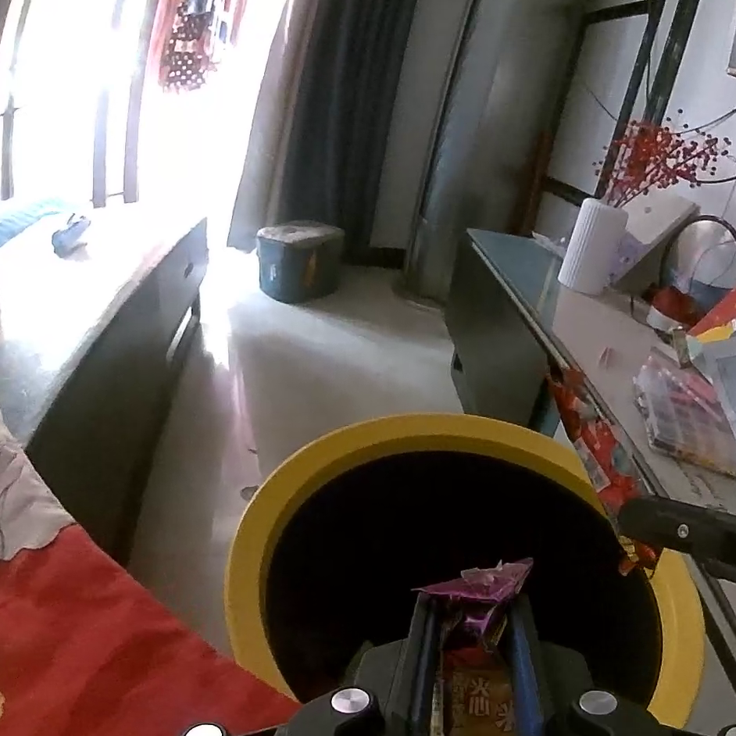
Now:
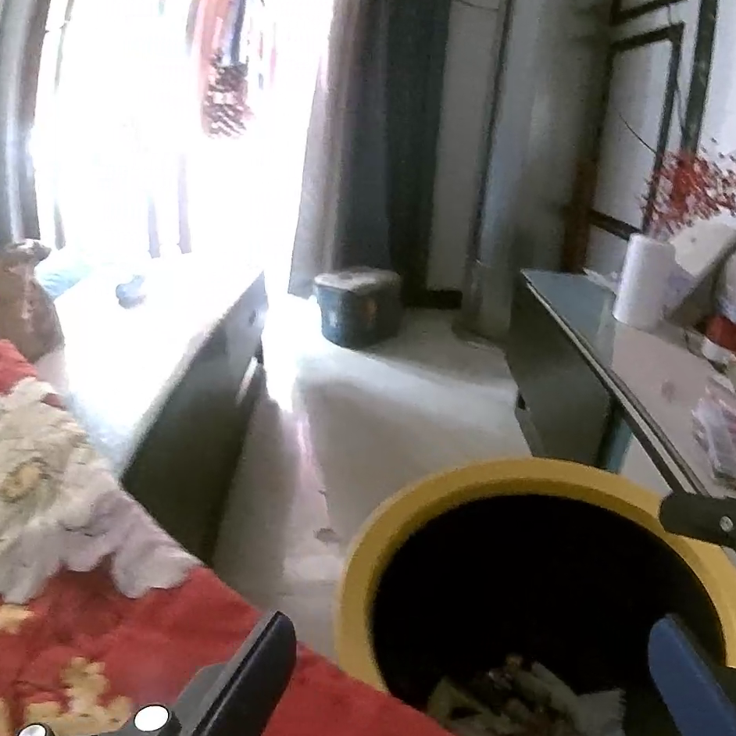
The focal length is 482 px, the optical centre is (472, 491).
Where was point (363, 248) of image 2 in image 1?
[309, 202]
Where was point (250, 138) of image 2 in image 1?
[206, 89]
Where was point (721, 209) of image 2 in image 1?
[680, 180]
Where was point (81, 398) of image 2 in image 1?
[9, 350]
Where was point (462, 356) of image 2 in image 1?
[401, 316]
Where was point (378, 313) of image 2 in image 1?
[319, 269]
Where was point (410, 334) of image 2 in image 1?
[350, 292]
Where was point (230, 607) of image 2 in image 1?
[100, 570]
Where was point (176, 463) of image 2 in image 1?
[97, 418]
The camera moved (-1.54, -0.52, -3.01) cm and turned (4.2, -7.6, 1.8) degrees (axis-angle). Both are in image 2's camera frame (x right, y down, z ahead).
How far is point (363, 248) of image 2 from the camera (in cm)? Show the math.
Match in image 1: (309, 202)
Lens distortion: too large to triangulate
Estimated depth ~ 173.8 cm
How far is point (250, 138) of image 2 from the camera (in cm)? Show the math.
Match in image 1: (206, 89)
Lens distortion: too large to triangulate
Estimated depth ~ 195.0 cm
